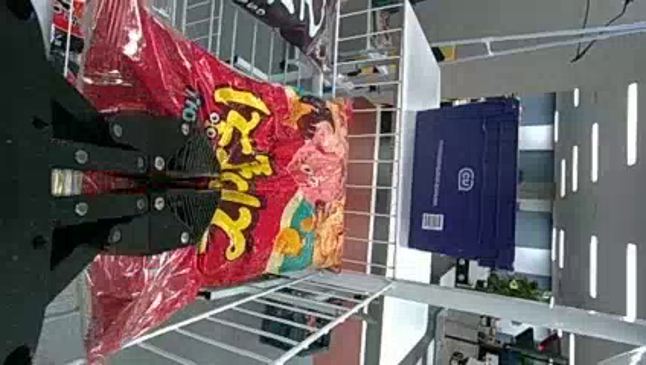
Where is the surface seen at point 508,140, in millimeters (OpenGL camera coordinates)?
(558, 125, -1019)

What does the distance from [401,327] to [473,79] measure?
1.665 metres

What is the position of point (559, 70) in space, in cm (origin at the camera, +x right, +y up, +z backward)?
(132.9, 63.4, -187.7)

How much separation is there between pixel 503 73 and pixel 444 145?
1214mm

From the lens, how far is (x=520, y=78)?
2002 mm

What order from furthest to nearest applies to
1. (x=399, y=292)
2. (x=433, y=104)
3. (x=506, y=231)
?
(x=433, y=104) > (x=506, y=231) > (x=399, y=292)

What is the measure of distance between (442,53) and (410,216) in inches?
50.40

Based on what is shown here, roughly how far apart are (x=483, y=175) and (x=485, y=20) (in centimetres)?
132.4

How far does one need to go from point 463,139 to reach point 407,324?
2.229 feet

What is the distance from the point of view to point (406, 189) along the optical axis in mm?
1149

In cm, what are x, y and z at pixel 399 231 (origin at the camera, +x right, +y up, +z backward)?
(24.1, -17.1, -110.9)

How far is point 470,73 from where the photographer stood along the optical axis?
2.070 metres

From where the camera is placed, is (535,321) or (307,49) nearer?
(535,321)

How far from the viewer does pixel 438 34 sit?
6.711 ft

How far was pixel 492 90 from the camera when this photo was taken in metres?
2.152

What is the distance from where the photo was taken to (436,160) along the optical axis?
3.754ft

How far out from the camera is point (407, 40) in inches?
44.23

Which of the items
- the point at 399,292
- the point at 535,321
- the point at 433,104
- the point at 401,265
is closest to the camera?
the point at 535,321

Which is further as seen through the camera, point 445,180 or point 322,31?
point 445,180

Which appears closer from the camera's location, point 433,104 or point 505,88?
point 433,104

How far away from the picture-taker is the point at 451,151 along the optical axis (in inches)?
44.02

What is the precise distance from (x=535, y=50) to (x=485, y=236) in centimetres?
135.9

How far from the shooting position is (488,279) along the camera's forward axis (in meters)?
7.685
